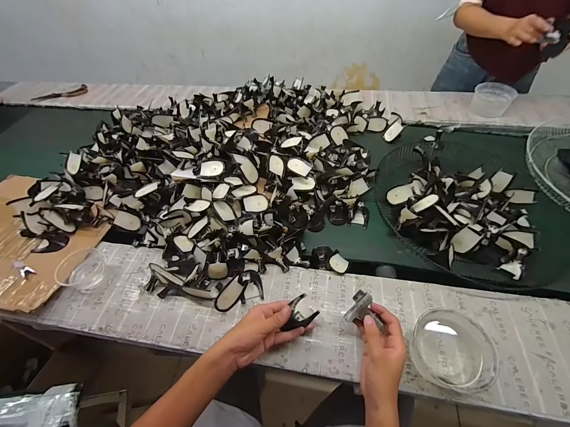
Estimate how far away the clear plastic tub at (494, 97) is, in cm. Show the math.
Opposite edges: (472, 96), (517, 96)
Real size ~ 15.2 cm
Apparent size = 517 - 472 = 45 px
Focal length ~ 260 px
Depth = focal length * real size / apparent size = 260 * 15.2 / 45 = 87.8 cm
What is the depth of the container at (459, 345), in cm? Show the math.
Opposite edges: (409, 350), (496, 350)
Real size ~ 14.4 cm
Apparent size = 496 - 409 = 87 px
Depth = focal length * real size / apparent size = 260 * 14.4 / 87 = 43.0 cm
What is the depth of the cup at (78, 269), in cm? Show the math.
Opposite edges: (54, 271), (104, 271)
Real size ~ 11.0 cm
Apparent size = 104 - 54 = 50 px
Depth = focal length * real size / apparent size = 260 * 11.0 / 50 = 57.2 cm
